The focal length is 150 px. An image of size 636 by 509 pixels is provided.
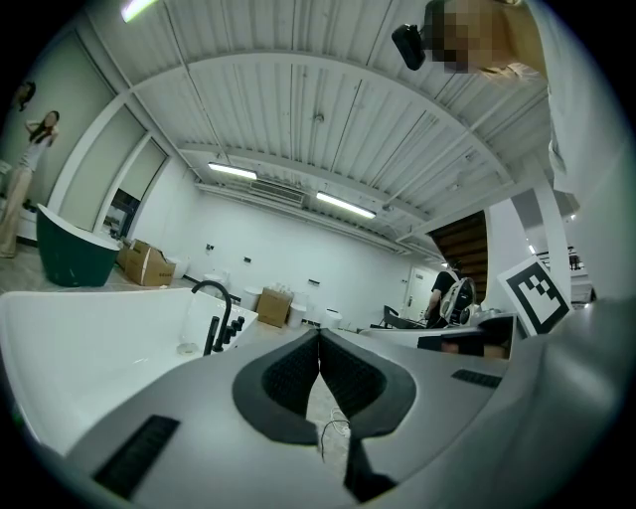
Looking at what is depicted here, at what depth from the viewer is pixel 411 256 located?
4229 mm

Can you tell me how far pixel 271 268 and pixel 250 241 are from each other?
922mm

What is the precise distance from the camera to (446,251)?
2766 millimetres

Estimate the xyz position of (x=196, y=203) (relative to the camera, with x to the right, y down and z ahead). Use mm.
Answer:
(-3598, -1536, 3646)

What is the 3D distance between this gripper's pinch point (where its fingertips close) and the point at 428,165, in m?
2.19

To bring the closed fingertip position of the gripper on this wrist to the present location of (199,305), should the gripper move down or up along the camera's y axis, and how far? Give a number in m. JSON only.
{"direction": "down", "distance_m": 0.422}

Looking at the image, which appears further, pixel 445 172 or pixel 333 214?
pixel 333 214

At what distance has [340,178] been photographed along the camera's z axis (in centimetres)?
243.3

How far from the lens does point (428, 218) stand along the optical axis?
2.58 metres

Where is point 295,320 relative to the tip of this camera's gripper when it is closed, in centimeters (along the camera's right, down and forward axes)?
(-45.0, 131.1, 283.3)

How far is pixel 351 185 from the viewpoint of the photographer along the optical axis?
2437 millimetres

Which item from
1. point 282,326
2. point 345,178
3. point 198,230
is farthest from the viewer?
point 198,230

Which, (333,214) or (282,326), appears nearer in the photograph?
(282,326)

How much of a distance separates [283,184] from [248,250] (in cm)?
186.8

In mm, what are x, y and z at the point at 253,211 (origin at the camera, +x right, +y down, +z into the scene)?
(-1722, -1188, 3843)

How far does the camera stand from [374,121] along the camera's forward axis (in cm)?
136.2

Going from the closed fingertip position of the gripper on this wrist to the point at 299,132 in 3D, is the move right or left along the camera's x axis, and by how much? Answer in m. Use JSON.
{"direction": "left", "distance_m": 0.259}

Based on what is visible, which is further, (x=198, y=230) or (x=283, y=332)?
(x=198, y=230)

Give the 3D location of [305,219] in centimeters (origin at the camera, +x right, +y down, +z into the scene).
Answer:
(-30.8, -95.5, 396.1)

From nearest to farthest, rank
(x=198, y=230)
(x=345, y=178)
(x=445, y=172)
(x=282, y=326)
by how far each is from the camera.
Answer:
(x=445, y=172) < (x=345, y=178) < (x=282, y=326) < (x=198, y=230)

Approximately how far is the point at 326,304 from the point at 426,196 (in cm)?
322.8

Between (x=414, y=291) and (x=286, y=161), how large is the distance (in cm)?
479.4

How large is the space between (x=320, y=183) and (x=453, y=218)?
8.504ft

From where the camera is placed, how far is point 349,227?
11.836ft

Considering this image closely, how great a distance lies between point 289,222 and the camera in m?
3.92

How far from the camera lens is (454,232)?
8.090 ft

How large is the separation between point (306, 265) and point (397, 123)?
10.910 ft
